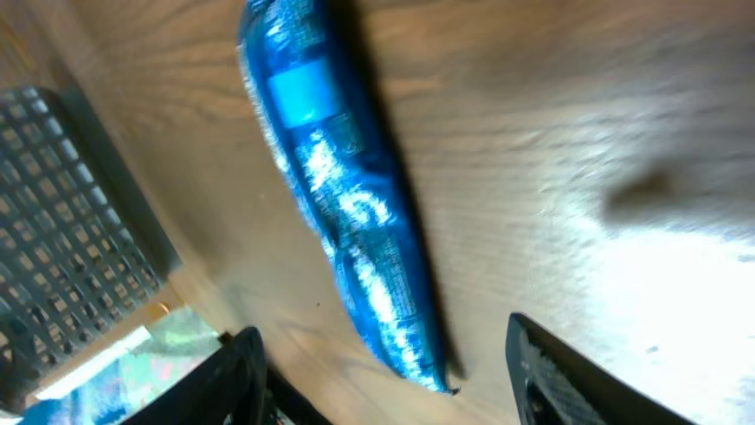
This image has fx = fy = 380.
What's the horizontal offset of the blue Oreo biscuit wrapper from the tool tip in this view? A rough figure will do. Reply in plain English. About 13 mm left, I think.
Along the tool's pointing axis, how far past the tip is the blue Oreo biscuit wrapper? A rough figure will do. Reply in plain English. Roughly 56 mm ahead of the tips.
